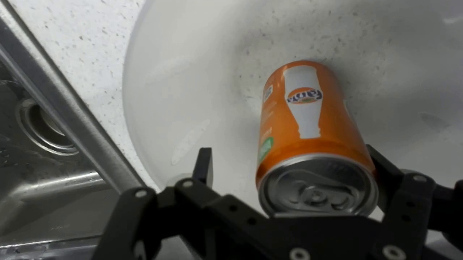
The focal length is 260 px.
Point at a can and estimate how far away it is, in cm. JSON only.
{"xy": [315, 174], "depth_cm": 12.1}
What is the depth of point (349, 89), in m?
0.202
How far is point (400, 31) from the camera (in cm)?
17.5
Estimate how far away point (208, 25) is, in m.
0.185
